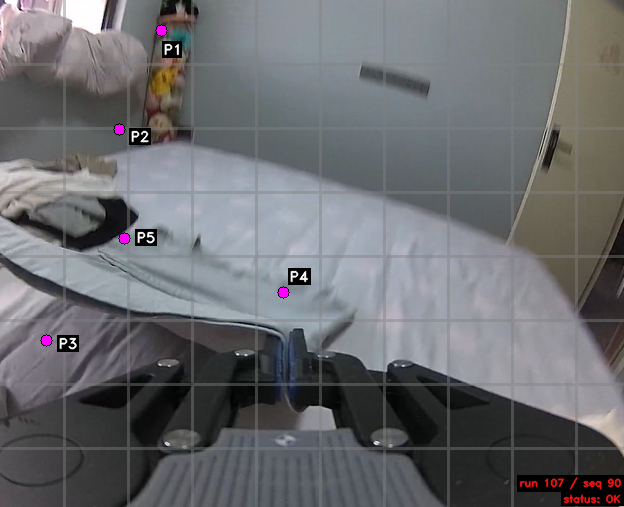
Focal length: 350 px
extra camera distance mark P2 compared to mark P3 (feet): 5
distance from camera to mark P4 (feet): 2
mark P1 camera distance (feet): 6
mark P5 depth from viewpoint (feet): 2
